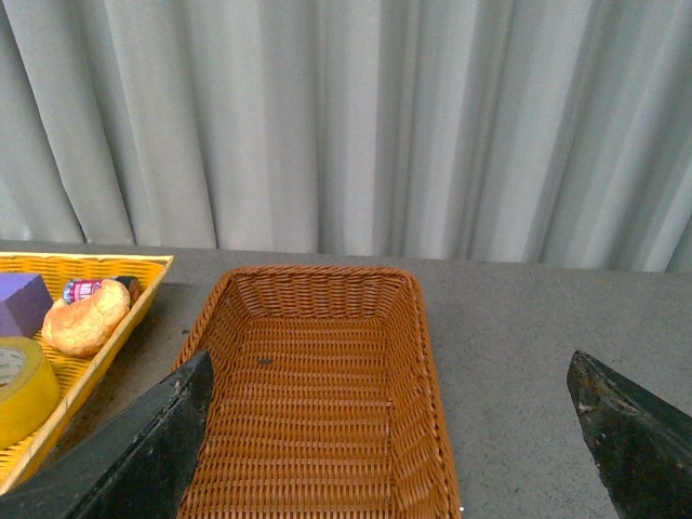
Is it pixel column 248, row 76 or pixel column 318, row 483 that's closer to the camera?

pixel column 318, row 483

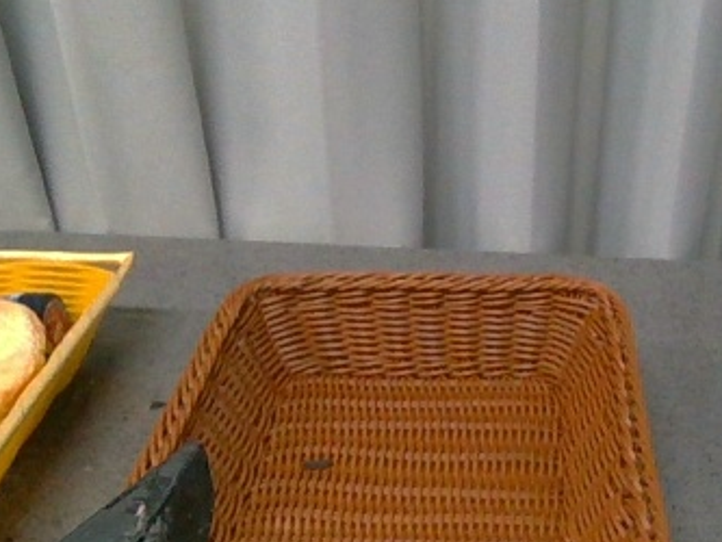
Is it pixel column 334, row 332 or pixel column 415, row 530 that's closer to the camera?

pixel column 415, row 530

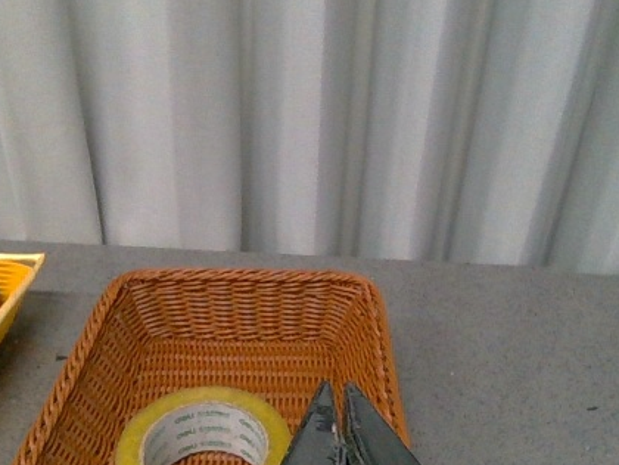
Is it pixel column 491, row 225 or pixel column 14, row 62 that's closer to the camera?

pixel column 14, row 62

